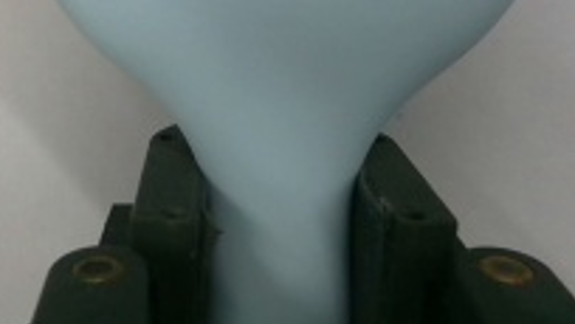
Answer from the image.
Which has the lower depth value, the spot at pixel (142, 136) or the spot at pixel (474, 319)? Return JSON. -> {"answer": "spot at pixel (474, 319)"}
How far is the spot at pixel (9, 223) from me, looking through this camera (metres)? Return JSON. -> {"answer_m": 0.13}
Estimate depth: the spot at pixel (60, 229). Measure in metres. Return JSON. -> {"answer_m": 0.13}
So which is further, the spot at pixel (116, 100) or the spot at pixel (153, 221)? Return JSON. -> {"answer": "spot at pixel (116, 100)"}
Need depth of the spot at pixel (26, 246) from the camera. Measure in metres. Return JSON. -> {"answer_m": 0.13}
